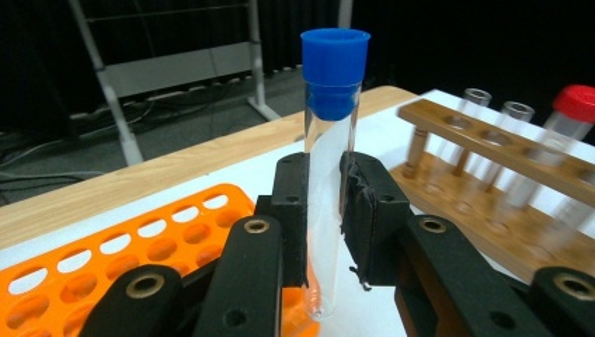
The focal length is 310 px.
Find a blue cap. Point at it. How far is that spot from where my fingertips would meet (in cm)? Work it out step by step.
Where the fingertips would meet: pixel (325, 186), depth ~ 11.2 cm
Blue cap: pixel (333, 45), depth ~ 5.9 cm
Ahead = object depth - fingertip depth = 5.9 - 11.2 = -5.3 cm
Right of the fingertips ~ -0.4 cm
Down from the fingertips ~ -3.1 cm
Straight-line distance = sqrt(ahead**2 + right**2 + down**2) = sqrt((-5.3)**2 + (-0.4)**2 + (-3.1)**2) = 6.2 cm
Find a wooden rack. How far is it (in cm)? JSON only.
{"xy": [512, 235], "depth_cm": 23.6}
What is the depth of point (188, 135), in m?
1.599
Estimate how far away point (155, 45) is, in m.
1.676
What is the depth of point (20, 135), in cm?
159.7
